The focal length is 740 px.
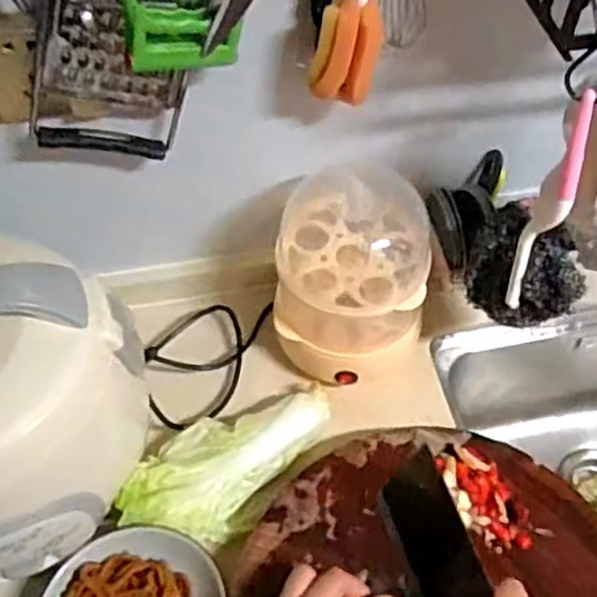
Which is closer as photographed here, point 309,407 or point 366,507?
point 366,507

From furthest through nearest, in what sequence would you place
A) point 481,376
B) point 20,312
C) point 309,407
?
point 481,376 → point 309,407 → point 20,312

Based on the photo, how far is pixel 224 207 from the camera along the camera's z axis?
778 mm

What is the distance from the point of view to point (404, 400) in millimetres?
718

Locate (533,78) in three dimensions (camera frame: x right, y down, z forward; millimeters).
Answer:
(221, -206, 673)

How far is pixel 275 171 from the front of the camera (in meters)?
0.780

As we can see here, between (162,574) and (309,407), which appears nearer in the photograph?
(162,574)

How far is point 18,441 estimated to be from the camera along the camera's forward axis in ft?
1.772

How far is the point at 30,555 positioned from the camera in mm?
556

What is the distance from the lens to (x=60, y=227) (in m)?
0.699

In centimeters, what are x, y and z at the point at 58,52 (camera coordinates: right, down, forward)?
(-17.3, -17.8, 54.4)

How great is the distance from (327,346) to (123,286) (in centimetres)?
21.3

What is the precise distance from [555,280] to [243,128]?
35.2 cm

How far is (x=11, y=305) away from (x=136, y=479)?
0.178 m

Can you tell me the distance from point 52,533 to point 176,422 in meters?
0.166

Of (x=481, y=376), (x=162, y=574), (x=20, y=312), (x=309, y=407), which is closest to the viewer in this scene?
(x=20, y=312)

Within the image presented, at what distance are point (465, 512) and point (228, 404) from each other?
0.244 m

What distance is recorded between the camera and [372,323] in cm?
69.6

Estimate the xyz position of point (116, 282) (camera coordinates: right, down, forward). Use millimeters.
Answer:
(-176, -16, 738)

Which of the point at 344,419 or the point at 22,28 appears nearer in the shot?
the point at 22,28

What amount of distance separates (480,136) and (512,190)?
0.064 meters

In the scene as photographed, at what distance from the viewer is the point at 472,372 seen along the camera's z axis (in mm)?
851

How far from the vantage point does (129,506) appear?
61.0 centimetres
